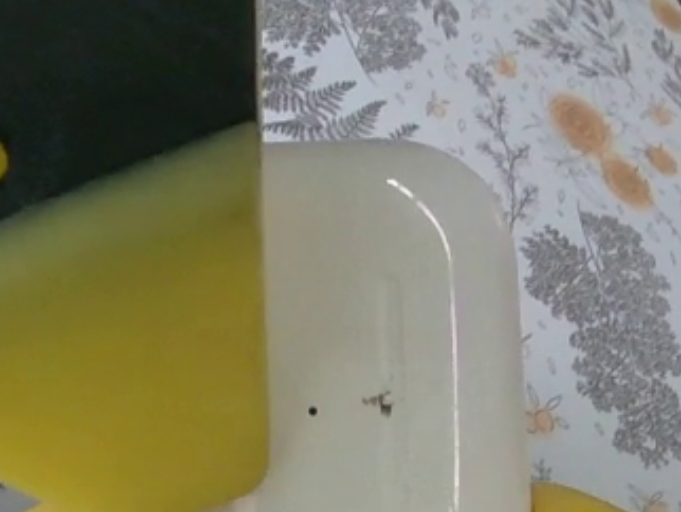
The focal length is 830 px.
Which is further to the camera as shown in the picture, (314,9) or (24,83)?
(314,9)

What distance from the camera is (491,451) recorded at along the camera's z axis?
0.081 meters

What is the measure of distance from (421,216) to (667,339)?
0.361m

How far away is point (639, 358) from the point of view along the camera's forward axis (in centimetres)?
39.8

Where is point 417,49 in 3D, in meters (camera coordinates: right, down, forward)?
(0.041, -0.111, 0.444)

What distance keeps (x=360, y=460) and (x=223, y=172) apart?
0.115ft

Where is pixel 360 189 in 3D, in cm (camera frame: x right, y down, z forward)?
(0.2, -0.7, 8.8)

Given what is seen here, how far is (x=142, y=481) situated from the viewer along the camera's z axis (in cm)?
7.5

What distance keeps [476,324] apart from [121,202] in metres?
0.041

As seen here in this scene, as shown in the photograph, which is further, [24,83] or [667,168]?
[667,168]

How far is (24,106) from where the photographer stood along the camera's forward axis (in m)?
0.053

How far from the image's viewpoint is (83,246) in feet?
0.188

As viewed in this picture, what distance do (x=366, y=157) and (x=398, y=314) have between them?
0.058 feet

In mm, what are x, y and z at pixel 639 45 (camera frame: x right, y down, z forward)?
(193, -136, 535)

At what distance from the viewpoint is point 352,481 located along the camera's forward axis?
0.260ft

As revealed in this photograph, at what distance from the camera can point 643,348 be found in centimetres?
40.3

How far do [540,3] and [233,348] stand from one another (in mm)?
493

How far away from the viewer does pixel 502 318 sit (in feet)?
0.281

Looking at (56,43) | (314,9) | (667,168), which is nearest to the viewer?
(56,43)

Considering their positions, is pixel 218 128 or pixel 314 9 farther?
pixel 314 9

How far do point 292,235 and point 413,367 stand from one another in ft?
0.059

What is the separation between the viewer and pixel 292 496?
0.079 metres

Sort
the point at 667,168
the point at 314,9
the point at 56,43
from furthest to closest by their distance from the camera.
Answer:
the point at 667,168, the point at 314,9, the point at 56,43
